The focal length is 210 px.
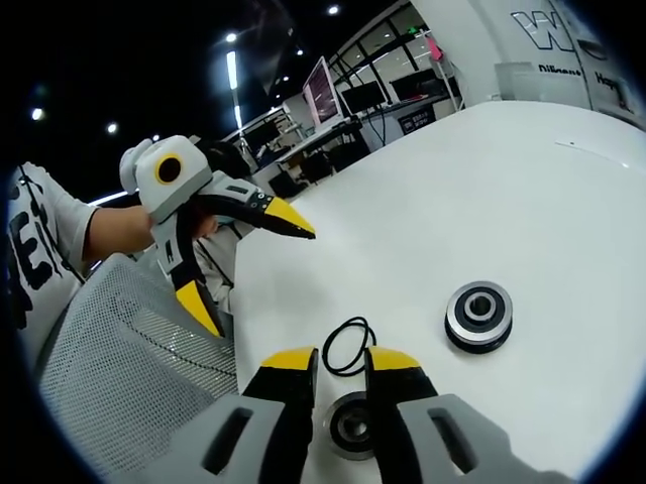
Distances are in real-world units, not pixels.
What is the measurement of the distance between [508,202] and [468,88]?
239.9cm

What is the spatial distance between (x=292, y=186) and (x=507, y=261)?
3.726m

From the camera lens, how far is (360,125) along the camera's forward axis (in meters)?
0.699

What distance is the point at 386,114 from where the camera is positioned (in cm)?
163.1

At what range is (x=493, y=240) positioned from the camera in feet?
0.485

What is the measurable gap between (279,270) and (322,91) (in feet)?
2.178

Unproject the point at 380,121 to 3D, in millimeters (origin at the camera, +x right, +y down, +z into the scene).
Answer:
(450, -1204, 1739)

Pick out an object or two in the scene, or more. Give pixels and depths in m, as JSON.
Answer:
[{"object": "round black-silver metal wheel", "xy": [353, 426], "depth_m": 0.081}]

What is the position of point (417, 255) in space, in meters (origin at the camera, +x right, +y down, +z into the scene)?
(0.077, 0.006, 0.184)

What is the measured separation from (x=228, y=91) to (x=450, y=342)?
14.724 feet

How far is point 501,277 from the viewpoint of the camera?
0.120 m

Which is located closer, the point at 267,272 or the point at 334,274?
the point at 334,274

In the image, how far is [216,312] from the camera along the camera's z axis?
5.54 inches

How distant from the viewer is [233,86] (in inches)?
96.98

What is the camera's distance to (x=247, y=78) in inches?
106.81

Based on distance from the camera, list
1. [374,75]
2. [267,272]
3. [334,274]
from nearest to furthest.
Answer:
[334,274]
[267,272]
[374,75]

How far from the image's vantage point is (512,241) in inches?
5.28

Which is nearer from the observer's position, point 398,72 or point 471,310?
point 471,310
